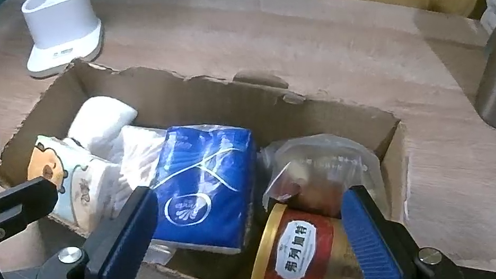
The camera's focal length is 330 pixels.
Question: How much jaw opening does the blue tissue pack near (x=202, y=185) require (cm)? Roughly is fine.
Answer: 6 centimeters

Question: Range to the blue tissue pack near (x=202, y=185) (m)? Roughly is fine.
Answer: 0.18 meters

